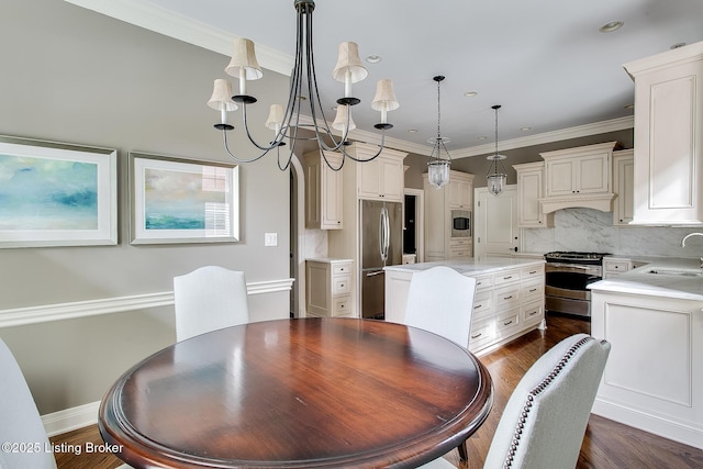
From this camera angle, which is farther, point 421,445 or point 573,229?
point 573,229

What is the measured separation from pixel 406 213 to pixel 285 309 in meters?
3.12

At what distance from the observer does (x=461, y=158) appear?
21.9 feet

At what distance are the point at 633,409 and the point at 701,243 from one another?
3.40 meters

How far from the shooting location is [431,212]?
6285 millimetres

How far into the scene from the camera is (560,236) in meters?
5.44

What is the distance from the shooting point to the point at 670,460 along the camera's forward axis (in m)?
1.88

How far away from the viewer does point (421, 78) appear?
3.45 m

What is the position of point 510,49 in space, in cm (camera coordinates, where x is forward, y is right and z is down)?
(290, 134, -156)

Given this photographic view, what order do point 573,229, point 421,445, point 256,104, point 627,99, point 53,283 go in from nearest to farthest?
point 421,445 < point 53,283 < point 256,104 < point 627,99 < point 573,229

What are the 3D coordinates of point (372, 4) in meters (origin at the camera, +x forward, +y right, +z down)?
(2.29, 0.14, -1.53)

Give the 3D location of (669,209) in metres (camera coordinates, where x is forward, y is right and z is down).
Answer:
(2.24, 2.08, -0.17)

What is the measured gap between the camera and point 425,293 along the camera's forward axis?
81.7 inches

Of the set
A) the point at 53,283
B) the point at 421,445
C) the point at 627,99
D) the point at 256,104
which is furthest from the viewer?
the point at 627,99

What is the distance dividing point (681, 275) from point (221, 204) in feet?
13.1

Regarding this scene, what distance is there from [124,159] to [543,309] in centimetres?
465

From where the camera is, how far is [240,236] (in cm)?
279

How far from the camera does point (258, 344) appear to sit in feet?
4.91

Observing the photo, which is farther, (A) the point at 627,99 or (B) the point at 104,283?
(A) the point at 627,99

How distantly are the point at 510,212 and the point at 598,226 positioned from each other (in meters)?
1.30

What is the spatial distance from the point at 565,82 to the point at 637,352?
2730 mm

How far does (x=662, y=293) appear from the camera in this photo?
2.06m
